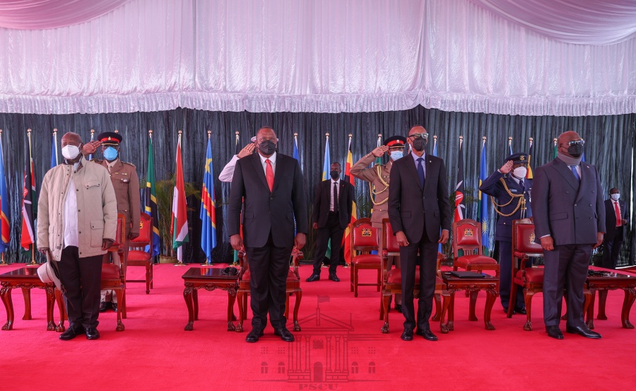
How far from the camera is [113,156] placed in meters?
5.67

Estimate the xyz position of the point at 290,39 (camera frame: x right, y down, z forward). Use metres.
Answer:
(-0.49, -2.82, 9.17)

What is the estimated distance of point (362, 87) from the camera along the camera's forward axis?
360 inches

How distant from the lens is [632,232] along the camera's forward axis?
31.6 ft

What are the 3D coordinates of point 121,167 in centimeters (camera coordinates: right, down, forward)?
(-215, -31, 552)

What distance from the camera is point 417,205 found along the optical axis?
412cm

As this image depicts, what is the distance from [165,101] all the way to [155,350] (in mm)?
6093

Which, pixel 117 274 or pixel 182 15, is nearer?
pixel 117 274

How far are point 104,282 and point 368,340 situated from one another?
7.70ft

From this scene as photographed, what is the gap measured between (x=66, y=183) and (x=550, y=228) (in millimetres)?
4085

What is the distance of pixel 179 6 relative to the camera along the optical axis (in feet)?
29.8

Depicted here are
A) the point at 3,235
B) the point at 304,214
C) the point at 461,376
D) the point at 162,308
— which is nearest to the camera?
the point at 461,376

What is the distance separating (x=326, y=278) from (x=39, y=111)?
6.07 metres

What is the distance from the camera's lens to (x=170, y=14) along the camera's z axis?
29.8 ft

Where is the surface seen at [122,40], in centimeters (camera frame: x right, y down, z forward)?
(-352, -279, 911)

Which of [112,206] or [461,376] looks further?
[112,206]

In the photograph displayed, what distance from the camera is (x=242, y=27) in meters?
9.12

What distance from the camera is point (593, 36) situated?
8820 millimetres

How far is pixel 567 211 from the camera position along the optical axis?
4258 millimetres

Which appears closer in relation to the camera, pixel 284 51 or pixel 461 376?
pixel 461 376

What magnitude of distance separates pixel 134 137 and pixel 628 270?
9.42 meters

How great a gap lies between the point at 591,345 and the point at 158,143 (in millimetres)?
7722

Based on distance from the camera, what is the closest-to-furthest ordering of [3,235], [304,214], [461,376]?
1. [461,376]
2. [304,214]
3. [3,235]
